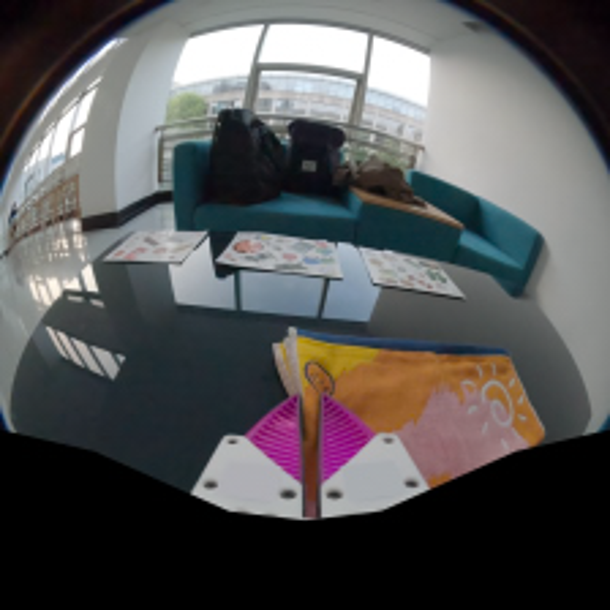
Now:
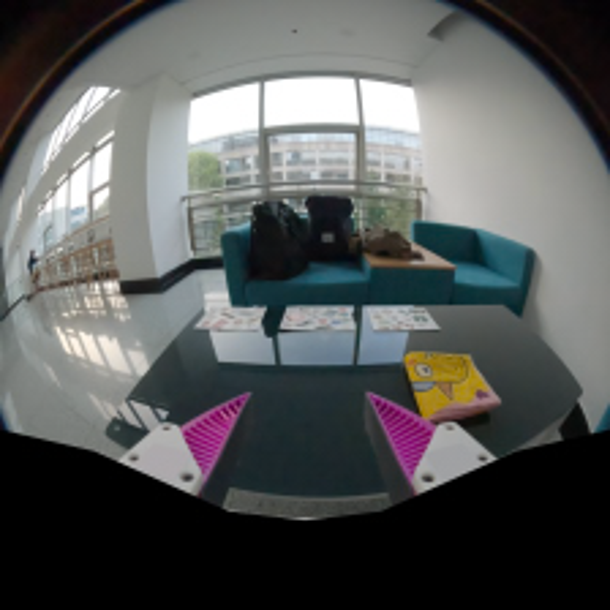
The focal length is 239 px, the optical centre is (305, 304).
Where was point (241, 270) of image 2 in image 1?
[192, 190]
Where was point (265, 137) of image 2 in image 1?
[257, 73]
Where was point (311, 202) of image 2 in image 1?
[295, 127]
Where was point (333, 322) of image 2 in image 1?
[306, 261]
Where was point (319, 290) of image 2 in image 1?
[291, 221]
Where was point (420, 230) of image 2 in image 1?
[419, 181]
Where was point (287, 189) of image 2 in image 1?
[272, 123]
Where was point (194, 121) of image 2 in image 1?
[185, 58]
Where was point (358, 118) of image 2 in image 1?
[362, 70]
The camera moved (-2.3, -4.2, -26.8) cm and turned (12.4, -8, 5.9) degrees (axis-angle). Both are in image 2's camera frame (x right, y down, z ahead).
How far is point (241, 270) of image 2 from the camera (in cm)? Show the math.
Match in image 1: (192, 190)
Lens distortion: too large to triangulate
Depth by eye: about 111.6 cm
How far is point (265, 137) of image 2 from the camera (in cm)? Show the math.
Match in image 1: (257, 73)
Lens distortion: too large to triangulate
Depth by eye: about 261.6 cm
